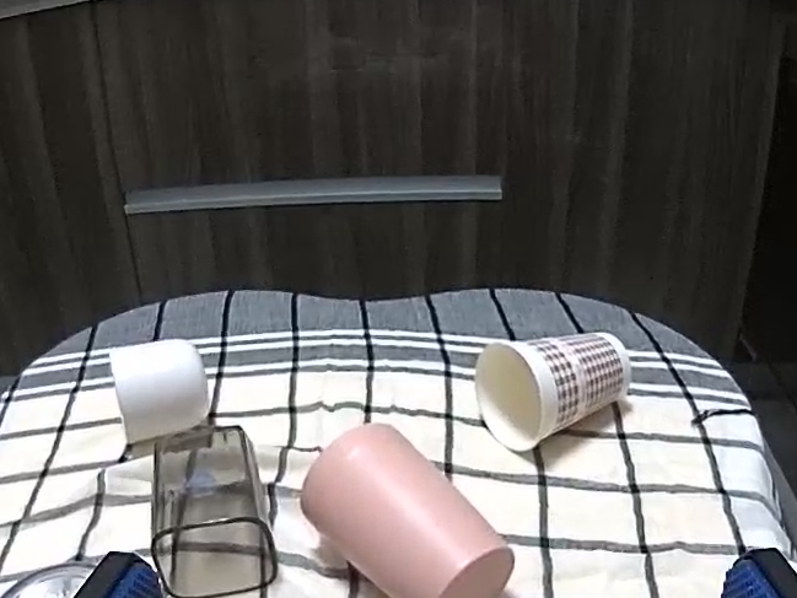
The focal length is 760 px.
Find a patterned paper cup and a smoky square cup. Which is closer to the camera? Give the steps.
Patterned paper cup: pixel (547, 387), depth ≈ 47.5 cm
Smoky square cup: pixel (209, 508), depth ≈ 38.8 cm
Compare the depths: 38.8 < 47.5
Answer: smoky square cup
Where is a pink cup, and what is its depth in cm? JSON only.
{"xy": [410, 527], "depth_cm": 37.4}
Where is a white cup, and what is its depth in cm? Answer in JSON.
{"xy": [159, 387], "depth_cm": 49.2}
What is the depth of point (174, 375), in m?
0.50
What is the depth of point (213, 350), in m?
0.62
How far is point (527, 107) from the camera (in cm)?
105.1
